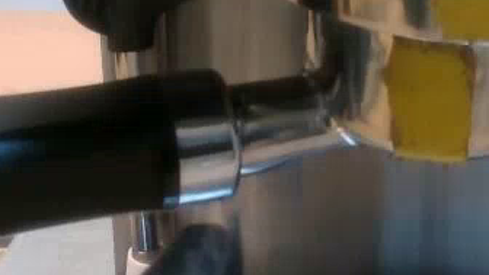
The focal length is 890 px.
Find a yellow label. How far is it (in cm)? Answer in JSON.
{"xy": [428, 76], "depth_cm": 17.1}
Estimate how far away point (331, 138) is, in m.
0.196
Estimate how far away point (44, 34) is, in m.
0.610
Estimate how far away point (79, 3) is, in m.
0.241
